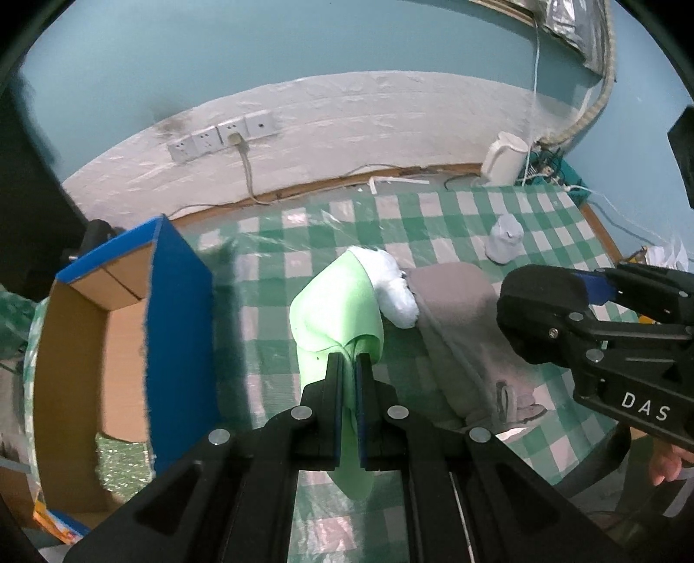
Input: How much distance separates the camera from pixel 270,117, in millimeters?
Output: Approximately 629 millimeters.
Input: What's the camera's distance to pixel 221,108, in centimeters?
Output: I'd say 55.5 centimeters.
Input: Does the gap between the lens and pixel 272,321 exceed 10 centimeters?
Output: yes
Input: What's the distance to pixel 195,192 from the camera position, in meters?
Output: 0.772 meters or so.
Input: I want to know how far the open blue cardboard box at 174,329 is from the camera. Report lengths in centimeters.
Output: That's 18.4 centimeters.
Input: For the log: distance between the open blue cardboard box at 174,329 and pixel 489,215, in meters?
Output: Roughly 0.410 meters.
